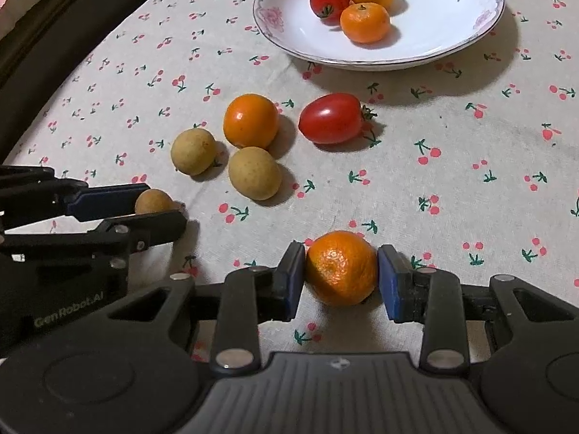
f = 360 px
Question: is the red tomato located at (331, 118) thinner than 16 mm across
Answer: Nope.

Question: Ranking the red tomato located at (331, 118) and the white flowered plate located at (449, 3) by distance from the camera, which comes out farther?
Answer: white flowered plate

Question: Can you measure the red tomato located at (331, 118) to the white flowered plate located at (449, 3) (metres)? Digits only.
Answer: 0.152

